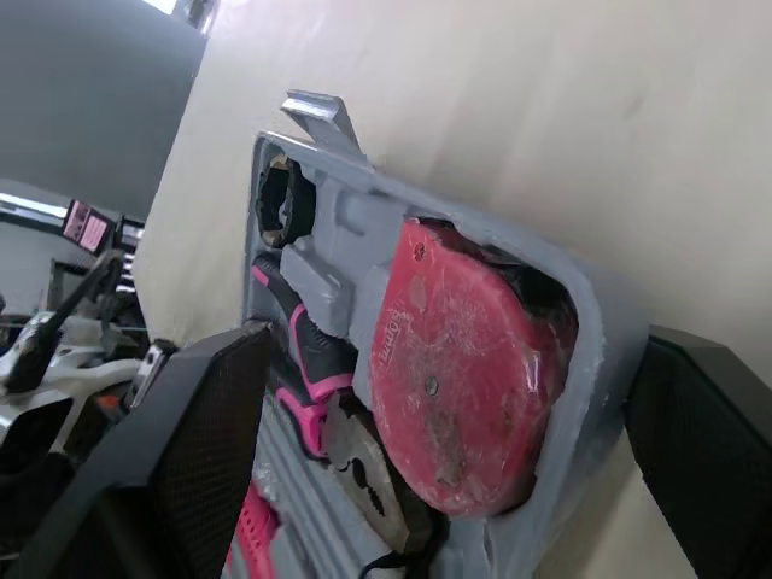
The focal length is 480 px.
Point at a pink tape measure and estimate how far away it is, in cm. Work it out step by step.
Position in the image: (460, 363)
Edges: (432, 505), (491, 267)
Apparent size = √((491 − 432)² + (505 − 267)²) = 245 px
Real size ≈ 5.4 cm
Depth = focal length × real size / apparent size = 480 × 5.4 / 245 = 10.6 cm
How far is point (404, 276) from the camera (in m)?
0.114
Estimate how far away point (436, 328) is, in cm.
10.4
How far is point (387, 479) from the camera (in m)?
0.140
